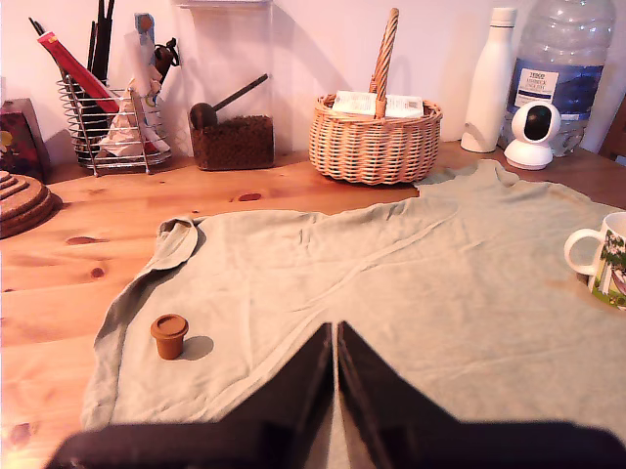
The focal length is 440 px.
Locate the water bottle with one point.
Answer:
(567, 74)

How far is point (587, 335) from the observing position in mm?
425

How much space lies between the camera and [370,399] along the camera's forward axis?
0.08 m

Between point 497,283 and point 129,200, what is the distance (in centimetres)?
52.1

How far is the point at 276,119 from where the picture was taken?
84.5cm

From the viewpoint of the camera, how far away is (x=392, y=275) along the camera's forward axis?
19.98 inches

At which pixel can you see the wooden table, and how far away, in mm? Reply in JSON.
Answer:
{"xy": [58, 282], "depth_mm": 482}

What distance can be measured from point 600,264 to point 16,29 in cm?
84.5

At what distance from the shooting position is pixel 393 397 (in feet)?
0.28

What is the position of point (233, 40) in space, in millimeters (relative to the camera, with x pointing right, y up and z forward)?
(-139, 335, 747)

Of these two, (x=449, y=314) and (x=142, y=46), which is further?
(x=142, y=46)

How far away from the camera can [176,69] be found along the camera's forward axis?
0.75 m

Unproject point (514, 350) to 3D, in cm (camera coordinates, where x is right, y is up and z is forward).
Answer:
(18.1, -10.2, 40.6)

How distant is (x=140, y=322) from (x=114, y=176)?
0.41 m

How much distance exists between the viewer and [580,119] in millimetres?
820

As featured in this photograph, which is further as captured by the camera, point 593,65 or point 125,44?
point 593,65

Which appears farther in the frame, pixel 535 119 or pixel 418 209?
pixel 535 119

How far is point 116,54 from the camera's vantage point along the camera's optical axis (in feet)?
2.34

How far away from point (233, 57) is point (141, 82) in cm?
16.2

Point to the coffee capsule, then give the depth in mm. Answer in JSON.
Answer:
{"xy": [169, 334], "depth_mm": 372}
